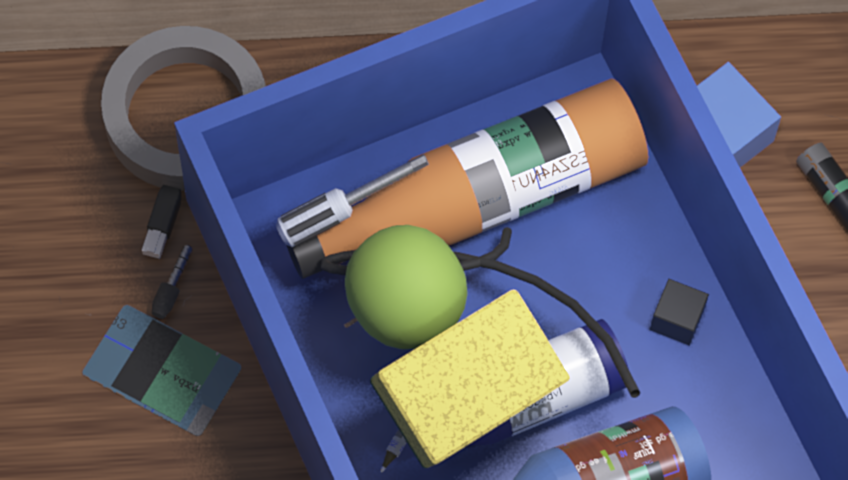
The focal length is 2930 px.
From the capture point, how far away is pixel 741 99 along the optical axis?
186.7 centimetres

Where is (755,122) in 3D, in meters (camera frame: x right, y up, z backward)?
(0.211, 0.075, -1.861)

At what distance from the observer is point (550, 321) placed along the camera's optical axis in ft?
6.059

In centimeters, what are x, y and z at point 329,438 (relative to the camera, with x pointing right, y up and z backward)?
(-5.5, -11.5, -169.3)

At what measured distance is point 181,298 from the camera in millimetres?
1852

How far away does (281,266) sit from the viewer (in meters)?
1.858

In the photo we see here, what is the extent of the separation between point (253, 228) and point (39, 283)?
0.140 meters

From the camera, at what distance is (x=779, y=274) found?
173.5cm

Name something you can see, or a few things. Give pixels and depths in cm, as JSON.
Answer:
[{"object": "plug", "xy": [170, 288], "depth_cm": 184.1}, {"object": "block", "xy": [679, 312], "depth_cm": 182.1}]

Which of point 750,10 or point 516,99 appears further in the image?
point 750,10

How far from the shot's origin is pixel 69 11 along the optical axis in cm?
290.9

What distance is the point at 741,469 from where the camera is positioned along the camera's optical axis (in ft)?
5.944

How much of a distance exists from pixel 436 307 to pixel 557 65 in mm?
244

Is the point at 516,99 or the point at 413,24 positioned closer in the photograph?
the point at 516,99

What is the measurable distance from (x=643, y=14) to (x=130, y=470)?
42.3 cm

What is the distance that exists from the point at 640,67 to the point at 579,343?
0.597 ft

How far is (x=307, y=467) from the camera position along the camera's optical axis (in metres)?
1.803

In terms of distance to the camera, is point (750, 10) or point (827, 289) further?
point (750, 10)
